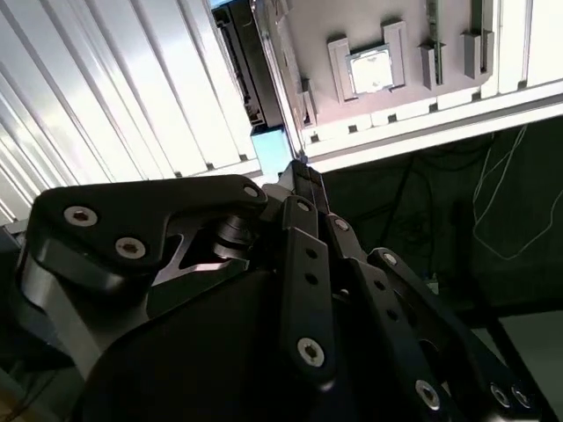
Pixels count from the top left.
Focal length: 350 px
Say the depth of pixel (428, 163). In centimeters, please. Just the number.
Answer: 125
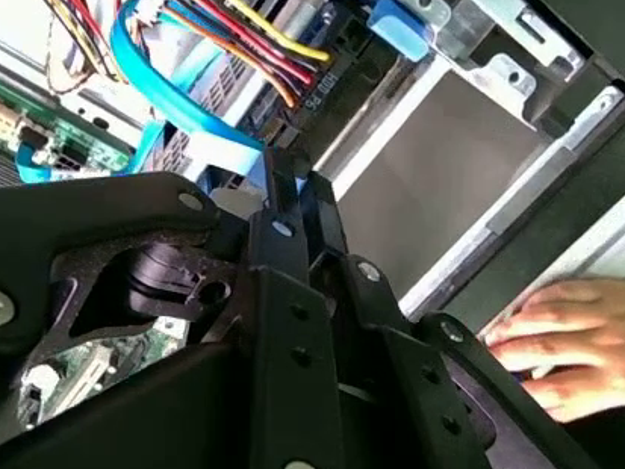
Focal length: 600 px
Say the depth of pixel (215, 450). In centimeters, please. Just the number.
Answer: 7
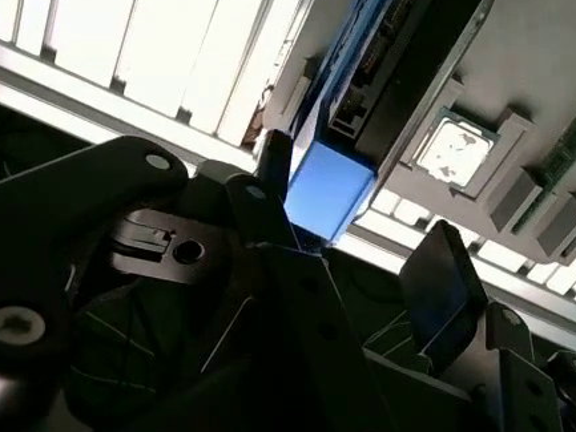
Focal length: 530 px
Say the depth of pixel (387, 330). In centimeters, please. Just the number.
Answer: 141
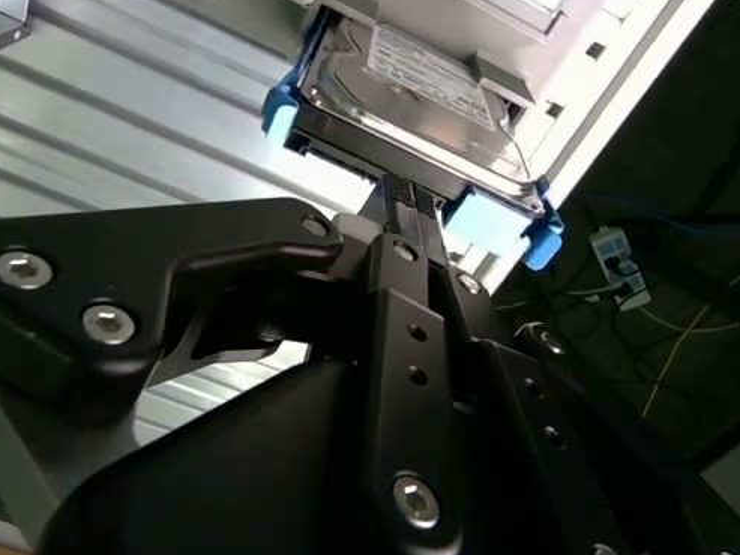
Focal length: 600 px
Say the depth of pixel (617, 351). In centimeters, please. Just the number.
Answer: 155
